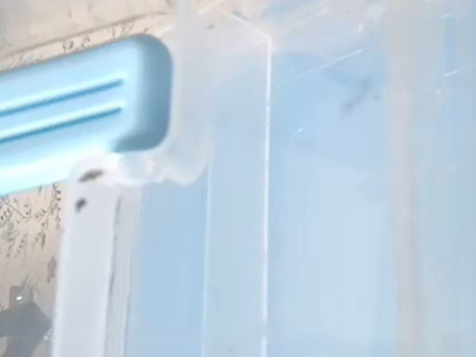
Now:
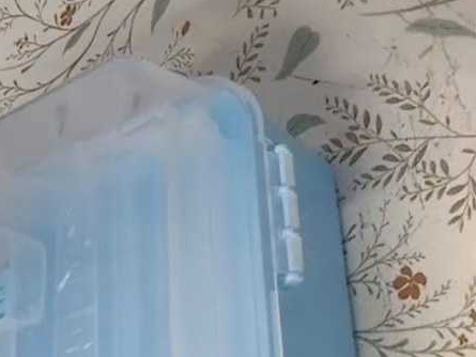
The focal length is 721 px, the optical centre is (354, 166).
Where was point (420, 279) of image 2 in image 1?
out of view
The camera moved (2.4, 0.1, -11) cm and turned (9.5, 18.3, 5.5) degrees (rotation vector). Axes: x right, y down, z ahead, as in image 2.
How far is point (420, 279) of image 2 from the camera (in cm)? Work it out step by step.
In image 1: out of view, so can't triangulate
Depth ≈ 30.6 cm
